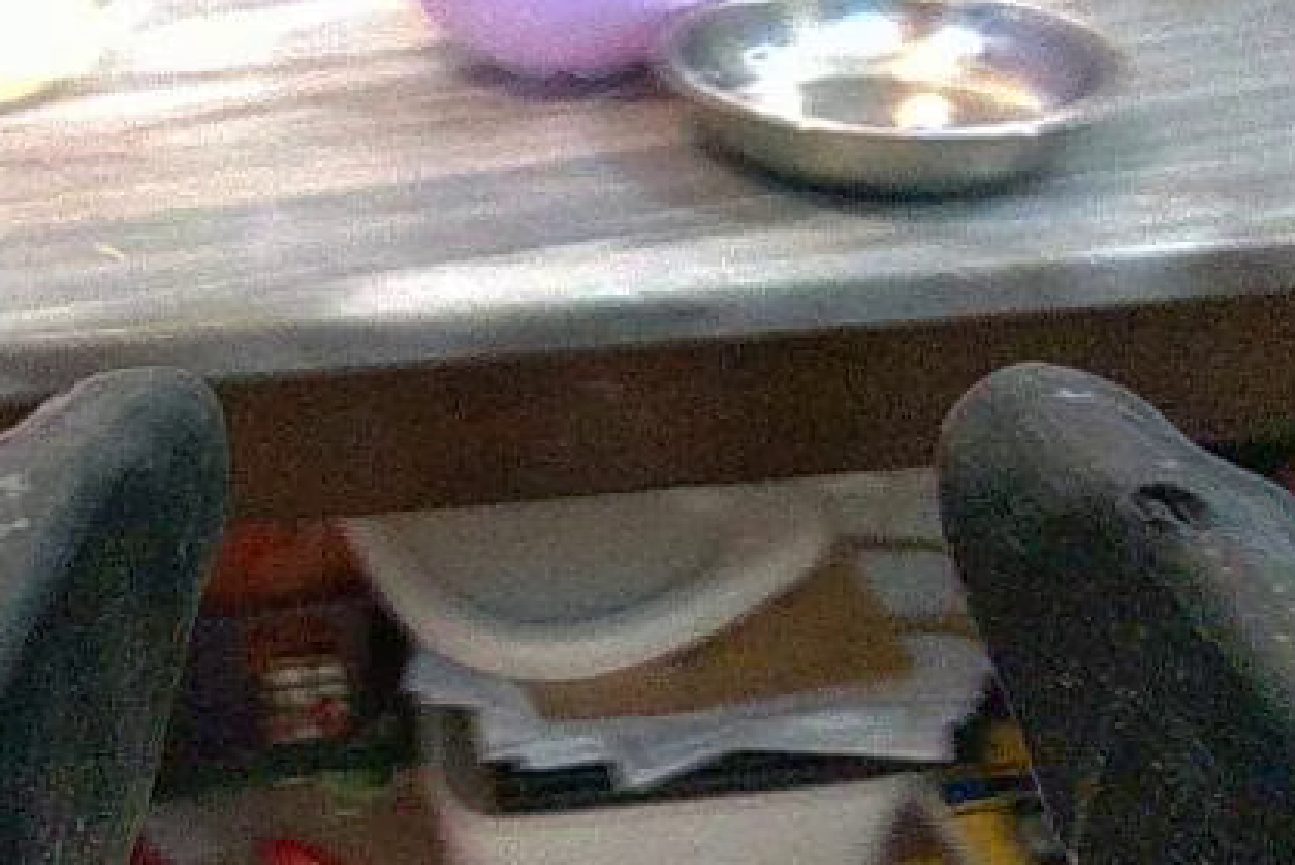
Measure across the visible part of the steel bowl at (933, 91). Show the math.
True span ≈ 12.2 cm
Endpoints: (680, 91), (1104, 91)
Apparent span = 1104 − 680 = 424 px
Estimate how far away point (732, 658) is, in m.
0.789
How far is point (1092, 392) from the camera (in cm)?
9.0
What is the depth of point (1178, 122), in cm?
39.4
